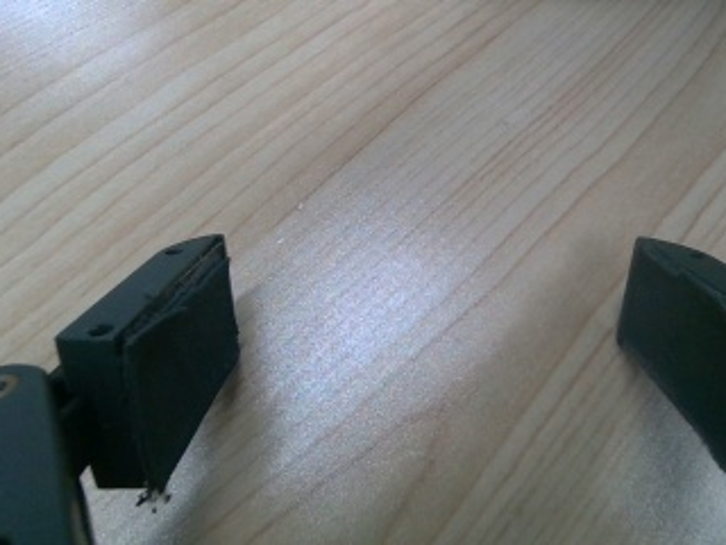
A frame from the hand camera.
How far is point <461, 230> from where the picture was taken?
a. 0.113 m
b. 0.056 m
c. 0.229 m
a. 0.113 m
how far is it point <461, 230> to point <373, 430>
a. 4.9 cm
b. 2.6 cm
a. 4.9 cm
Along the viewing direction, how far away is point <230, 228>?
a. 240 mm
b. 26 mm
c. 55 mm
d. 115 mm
d. 115 mm
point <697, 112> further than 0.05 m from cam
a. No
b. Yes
b. Yes
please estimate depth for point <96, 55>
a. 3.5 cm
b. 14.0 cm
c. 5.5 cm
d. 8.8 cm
b. 14.0 cm
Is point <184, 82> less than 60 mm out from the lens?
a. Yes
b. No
b. No
